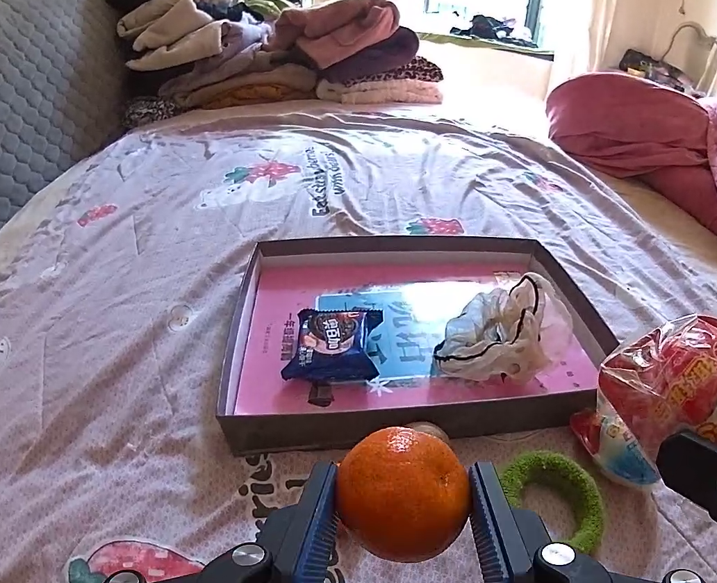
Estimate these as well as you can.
[request] Estimate depth: the dark blue snack packet at 332,352. In cm, please. Format: JSON
[reply] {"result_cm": 29.7}
[request] What's the depth of the point at 628,297 in this frame? In cm, please. Format: JSON
[reply] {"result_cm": 40.0}
[request] Checking: how far is the dark blue snack packet at 332,352 from the point at 255,266? In cm, please. Format: JSON
[reply] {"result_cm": 15.5}
[request] What's the camera's distance to the shallow grey box at 249,401? In cm, please. Format: JSON
[reply] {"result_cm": 28.8}
[request] Estimate the camera's range to the crumpled white bag at 506,331. In cm, please. Format: JSON
[reply] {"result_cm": 30.2}
